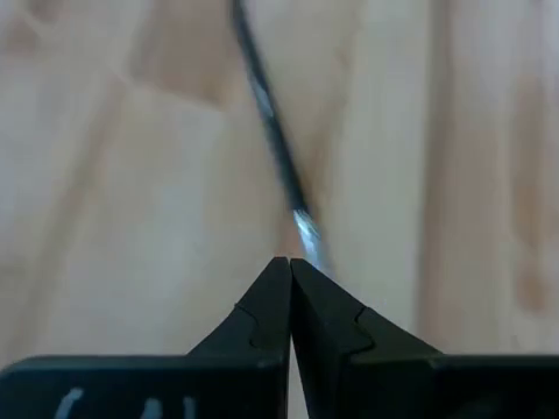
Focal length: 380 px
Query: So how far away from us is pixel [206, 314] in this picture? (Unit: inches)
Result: Around 4.7 inches.
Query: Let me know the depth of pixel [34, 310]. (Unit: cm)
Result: Pixel [34, 310] sits about 10.8 centimetres away.
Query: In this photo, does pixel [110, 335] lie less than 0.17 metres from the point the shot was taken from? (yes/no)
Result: yes
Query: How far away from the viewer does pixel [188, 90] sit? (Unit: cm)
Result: Looks like 14.4 centimetres.
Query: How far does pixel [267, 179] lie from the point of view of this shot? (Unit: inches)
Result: Maybe 5.5 inches.
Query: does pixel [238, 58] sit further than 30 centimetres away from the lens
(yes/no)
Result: no
